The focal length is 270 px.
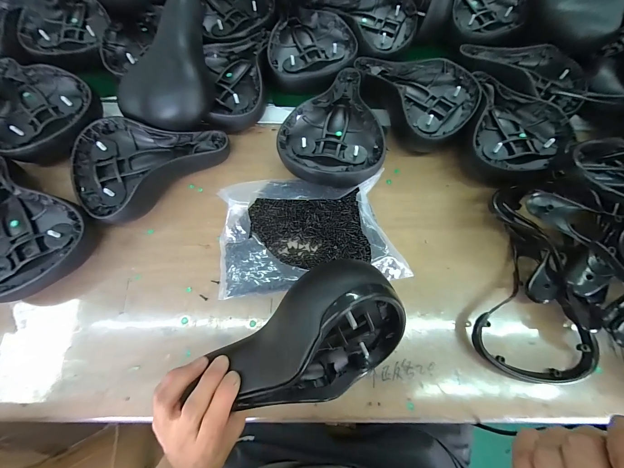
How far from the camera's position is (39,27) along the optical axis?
532mm

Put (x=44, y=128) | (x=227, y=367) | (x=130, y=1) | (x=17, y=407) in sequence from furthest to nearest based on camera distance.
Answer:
(x=130, y=1)
(x=44, y=128)
(x=17, y=407)
(x=227, y=367)

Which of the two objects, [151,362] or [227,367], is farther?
[151,362]

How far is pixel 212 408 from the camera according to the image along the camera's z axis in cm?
24.6

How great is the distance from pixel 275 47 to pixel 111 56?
1.010 feet

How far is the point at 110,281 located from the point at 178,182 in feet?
0.656

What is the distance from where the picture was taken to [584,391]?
1.330ft

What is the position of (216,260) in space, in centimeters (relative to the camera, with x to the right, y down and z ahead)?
(-15.8, 4.3, 45.3)

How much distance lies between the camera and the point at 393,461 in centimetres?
48.2

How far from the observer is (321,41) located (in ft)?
1.808

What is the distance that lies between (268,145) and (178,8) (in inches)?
10.33

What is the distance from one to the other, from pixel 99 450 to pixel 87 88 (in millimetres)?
640

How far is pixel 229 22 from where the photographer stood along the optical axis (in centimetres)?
56.0

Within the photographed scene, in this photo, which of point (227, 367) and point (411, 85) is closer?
point (227, 367)

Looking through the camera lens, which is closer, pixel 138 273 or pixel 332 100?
pixel 138 273

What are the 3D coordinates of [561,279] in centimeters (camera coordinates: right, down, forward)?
(36.5, 6.6, 39.9)

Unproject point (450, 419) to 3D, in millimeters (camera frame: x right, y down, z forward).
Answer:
(196, 264, 387)

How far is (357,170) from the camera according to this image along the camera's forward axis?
436 mm

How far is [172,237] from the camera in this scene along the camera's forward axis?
1.521 ft

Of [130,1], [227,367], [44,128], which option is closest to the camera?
[227,367]

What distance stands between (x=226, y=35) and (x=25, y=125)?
395mm

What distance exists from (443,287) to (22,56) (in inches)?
35.02

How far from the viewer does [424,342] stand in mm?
418
